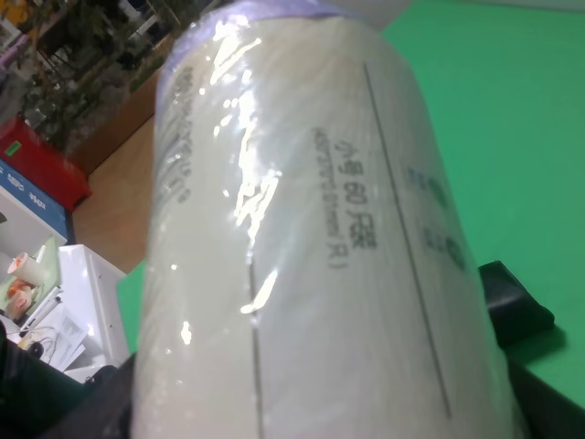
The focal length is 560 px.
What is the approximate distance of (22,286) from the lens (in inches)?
60.56

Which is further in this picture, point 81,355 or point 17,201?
point 17,201

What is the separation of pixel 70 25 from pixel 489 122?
306.3 cm

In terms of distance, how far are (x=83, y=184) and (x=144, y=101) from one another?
57.1 cm

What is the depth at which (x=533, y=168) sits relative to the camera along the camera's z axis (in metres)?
0.49

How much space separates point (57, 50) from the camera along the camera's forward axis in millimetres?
3126

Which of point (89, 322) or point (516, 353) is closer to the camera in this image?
point (516, 353)

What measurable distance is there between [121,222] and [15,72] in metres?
1.23

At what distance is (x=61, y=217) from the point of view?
2825mm

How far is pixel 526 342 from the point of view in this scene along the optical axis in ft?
1.28

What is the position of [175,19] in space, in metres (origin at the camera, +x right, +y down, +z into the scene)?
(-0.647, -1.095, 3.060)

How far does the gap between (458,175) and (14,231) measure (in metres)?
2.31

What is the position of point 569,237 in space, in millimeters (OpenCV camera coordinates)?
(207, 13, 424)

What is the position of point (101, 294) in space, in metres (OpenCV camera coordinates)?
(-0.497, 0.192, 1.446)

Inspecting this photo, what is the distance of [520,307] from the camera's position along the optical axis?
37.8 cm

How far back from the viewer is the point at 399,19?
0.80m

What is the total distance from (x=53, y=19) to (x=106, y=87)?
0.43 metres

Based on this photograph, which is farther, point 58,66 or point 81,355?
point 58,66

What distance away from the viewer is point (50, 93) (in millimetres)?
3154

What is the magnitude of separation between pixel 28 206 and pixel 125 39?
111.9 cm

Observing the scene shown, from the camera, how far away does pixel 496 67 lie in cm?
60.5

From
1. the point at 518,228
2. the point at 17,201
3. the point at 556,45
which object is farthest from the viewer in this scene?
the point at 17,201

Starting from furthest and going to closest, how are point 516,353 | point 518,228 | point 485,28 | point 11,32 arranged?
point 11,32 > point 485,28 > point 518,228 > point 516,353
